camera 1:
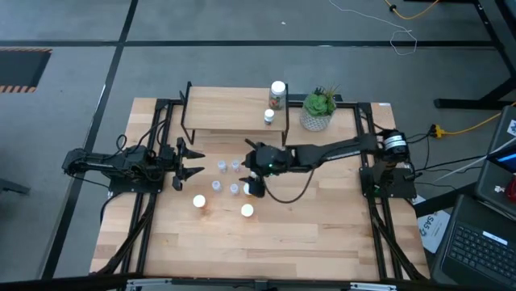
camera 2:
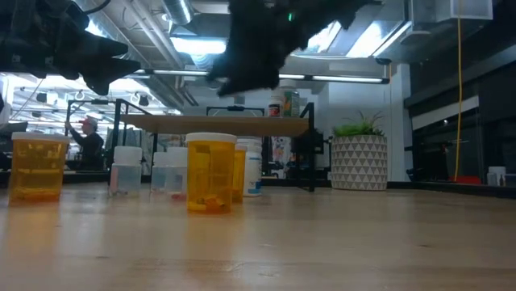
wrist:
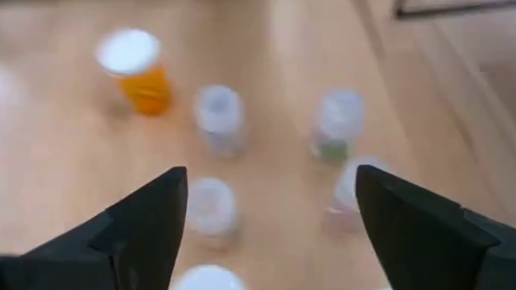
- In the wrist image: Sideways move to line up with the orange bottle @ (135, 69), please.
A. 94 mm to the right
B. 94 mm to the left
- B
